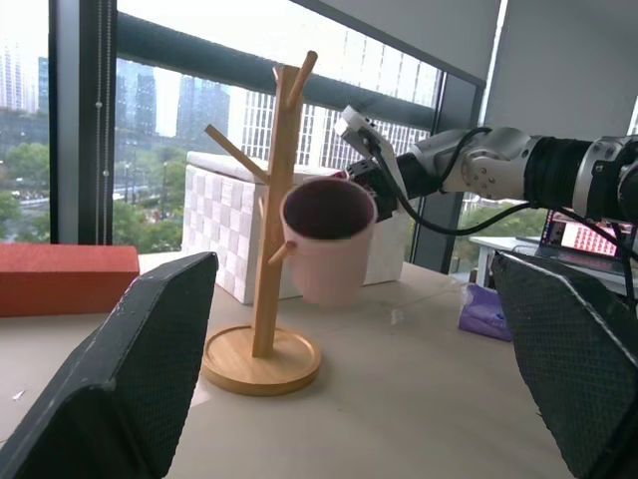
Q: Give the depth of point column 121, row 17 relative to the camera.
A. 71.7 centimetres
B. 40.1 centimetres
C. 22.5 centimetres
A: A
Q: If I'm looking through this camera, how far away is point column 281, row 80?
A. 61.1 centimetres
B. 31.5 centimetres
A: B
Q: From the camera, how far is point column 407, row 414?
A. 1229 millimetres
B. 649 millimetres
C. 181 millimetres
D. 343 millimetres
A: D
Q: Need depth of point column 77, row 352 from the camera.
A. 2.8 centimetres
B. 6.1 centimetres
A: B
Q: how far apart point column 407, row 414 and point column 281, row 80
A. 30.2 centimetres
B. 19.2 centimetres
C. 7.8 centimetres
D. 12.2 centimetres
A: A
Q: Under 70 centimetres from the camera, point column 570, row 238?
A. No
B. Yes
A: A
